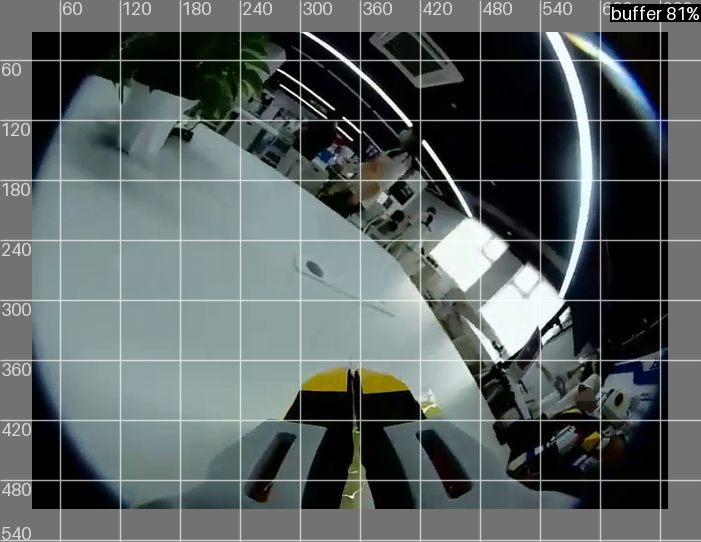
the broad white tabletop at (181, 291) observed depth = 6.1 in.
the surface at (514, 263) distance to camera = 158.4 in.
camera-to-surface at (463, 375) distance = 22.7 in.
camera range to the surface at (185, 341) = 5.0 in.
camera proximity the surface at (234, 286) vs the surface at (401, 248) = The surface at (234, 286).
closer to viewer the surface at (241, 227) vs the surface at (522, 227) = The surface at (241, 227).
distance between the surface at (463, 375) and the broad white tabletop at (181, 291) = 29.9 in.
